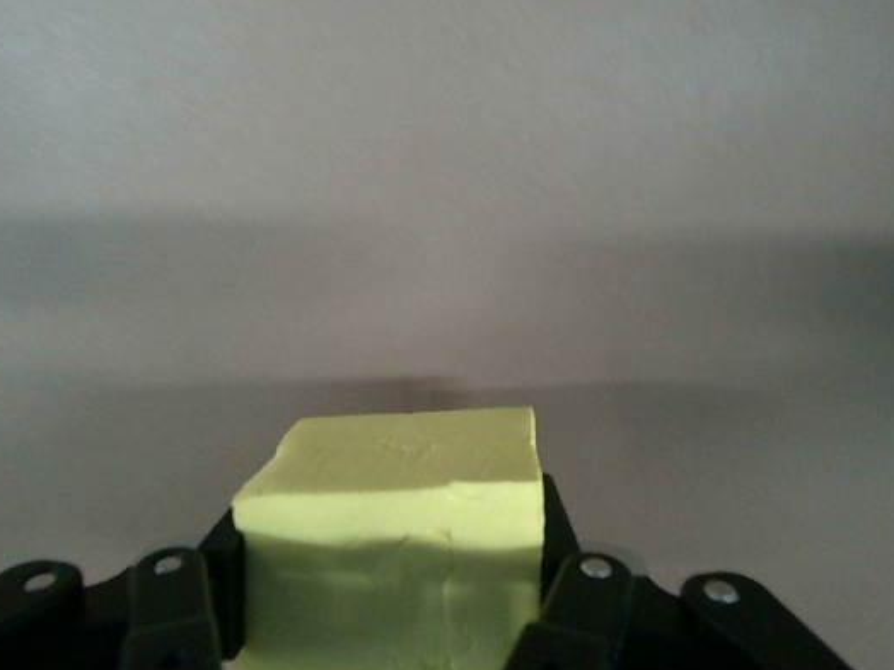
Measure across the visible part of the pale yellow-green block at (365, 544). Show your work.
Real size ≈ 5.4 cm
Edge pixels: (249, 547), (542, 541)
Apparent size = √((542 - 249)² + (547 - 541)²) = 293 px
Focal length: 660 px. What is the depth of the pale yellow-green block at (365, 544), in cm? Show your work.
Distance from the camera = focal length · real size / apparent size = 660 · 5.4 / 293 = 12.2 cm
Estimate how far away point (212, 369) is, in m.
0.23
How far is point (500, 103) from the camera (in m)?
0.21
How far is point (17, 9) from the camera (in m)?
0.21
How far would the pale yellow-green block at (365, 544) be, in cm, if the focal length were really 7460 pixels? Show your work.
Distance from the camera = focal length · real size / apparent size = 7460 · 5.4 / 293 = 137.5 cm
